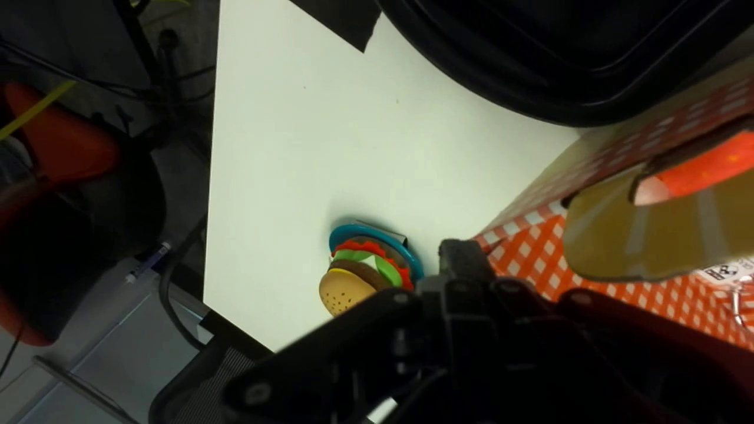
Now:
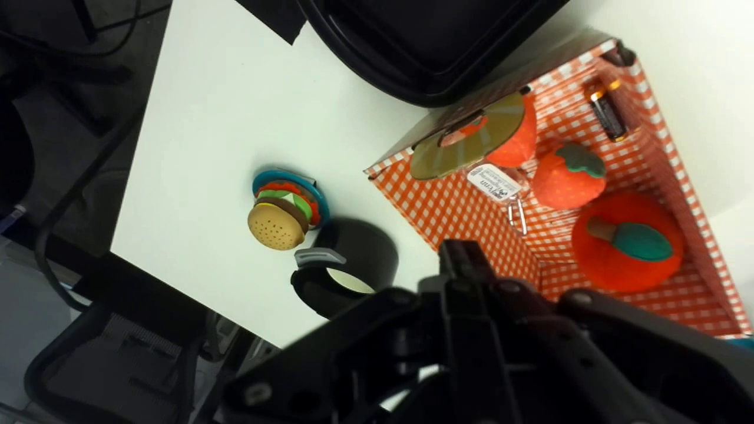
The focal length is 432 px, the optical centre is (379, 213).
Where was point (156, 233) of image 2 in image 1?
[239, 288]
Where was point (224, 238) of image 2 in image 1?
[306, 299]
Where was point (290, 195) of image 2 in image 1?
[371, 258]
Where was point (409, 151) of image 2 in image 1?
[555, 208]
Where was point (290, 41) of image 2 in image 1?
[360, 45]
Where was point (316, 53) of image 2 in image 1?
[402, 62]
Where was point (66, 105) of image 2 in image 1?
[196, 153]
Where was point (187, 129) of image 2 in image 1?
[254, 174]
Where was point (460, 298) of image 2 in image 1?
on the gripper
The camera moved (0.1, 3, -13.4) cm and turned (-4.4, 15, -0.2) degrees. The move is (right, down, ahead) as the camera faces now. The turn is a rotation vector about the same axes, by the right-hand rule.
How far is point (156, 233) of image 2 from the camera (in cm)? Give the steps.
Same point in image 1: (239, 288)
Lens distortion: small
With the camera's turn undone = (239, 288) rotated by (4.4, -15, 0.2) degrees = (101, 261)
Disparity in x = 101 - 156 = -55 px
Pixels from centre = 101 - 379 = -278 px
Depth = (focal length · move right - pixels from centre · move ahead) / disparity = (432 · 0.1 - (-278) · (-13.4)) / (-55) = (43.2 - 3725.2) / (-55) = -3682 / (-55) = 66.9 cm
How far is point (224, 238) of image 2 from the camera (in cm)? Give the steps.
Same point in image 1: (306, 299)
Lens distortion: small
With the camera's turn undone = (306, 299) rotated by (4.4, -15, 0.2) degrees = (183, 270)
Disparity in x = 183 - 224 = -41 px
Pixels from centre = 183 - 379 = -196 px
Depth = (focal length · move right - pixels from centre · move ahead) / disparity = (432 · 0.1 - (-196) · (-13.4)) / (-41) = (43.2 - 2626.4) / (-41) = -2583.2 / (-41) = 63.0 cm
